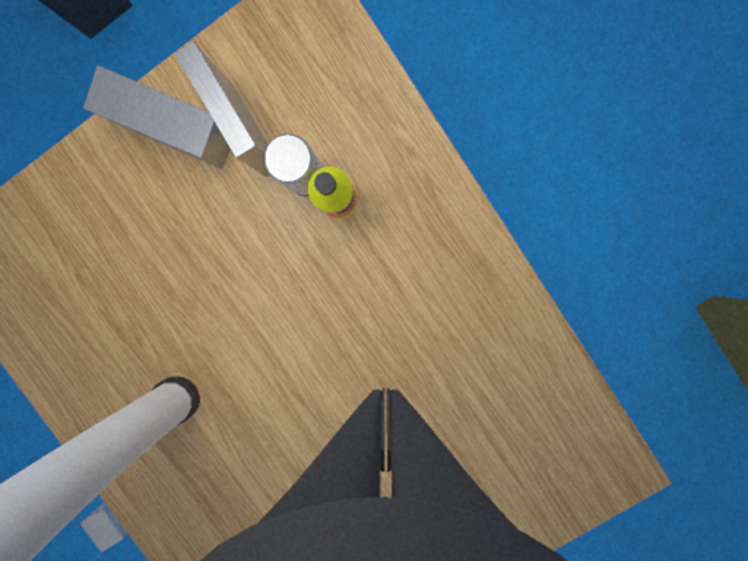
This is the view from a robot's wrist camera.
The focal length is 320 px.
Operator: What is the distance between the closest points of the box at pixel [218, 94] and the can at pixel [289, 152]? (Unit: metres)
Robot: 0.010
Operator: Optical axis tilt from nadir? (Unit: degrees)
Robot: 5
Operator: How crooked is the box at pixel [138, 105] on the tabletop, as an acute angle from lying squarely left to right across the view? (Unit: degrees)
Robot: 23
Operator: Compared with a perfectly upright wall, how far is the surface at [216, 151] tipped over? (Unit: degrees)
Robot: 0
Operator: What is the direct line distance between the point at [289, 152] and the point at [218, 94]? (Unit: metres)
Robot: 0.128
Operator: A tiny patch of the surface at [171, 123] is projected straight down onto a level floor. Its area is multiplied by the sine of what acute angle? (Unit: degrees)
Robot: 90
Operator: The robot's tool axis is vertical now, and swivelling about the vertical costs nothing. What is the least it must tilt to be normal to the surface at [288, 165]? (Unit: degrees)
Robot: 0
